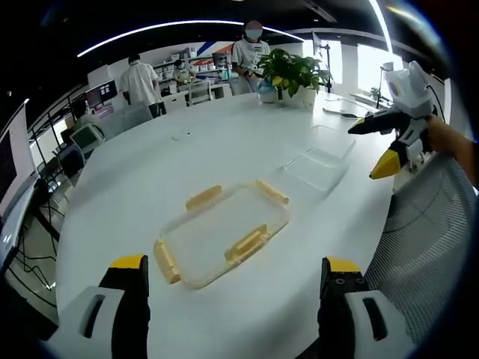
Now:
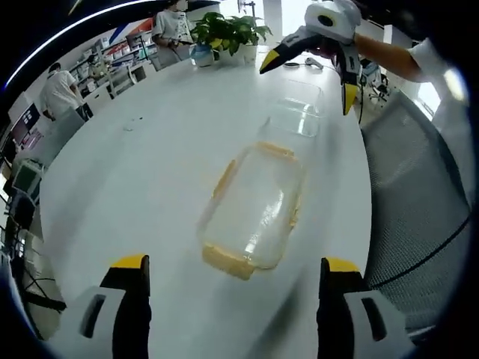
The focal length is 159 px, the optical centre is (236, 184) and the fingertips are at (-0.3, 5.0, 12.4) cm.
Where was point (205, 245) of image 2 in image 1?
[157, 240]
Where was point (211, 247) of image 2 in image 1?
[159, 243]
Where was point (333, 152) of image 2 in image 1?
[338, 210]
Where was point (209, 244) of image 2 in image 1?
[160, 241]
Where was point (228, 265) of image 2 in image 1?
[163, 265]
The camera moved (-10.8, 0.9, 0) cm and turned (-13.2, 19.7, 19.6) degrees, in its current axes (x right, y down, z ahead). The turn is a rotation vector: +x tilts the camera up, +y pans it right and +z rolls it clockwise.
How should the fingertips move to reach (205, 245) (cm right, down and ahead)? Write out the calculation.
Match in image 1: (157, 240)
Lens distortion: too large to triangulate
Estimated depth ≈ 16.5 cm
Right of the camera ≈ -3.5 cm
Down from the camera ≈ 6.8 cm
Offset = (right, down, depth) - fingertips = (-3.5, 6.8, 16.5) - (-0.3, 5.0, 12.4) = (-3.2, 1.8, 4.1) cm
Between the fingers? no
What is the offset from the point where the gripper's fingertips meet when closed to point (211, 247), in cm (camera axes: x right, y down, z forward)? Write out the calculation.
Match in image 1: (159, 243)
Lens distortion: too large to triangulate
Estimated depth ≈ 16.3 cm
Right of the camera ≈ -2.8 cm
Down from the camera ≈ 6.9 cm
Offset = (right, down, depth) - fingertips = (-2.8, 6.9, 16.3) - (-0.3, 5.0, 12.4) = (-2.5, 1.9, 3.9) cm
Between the fingers? no
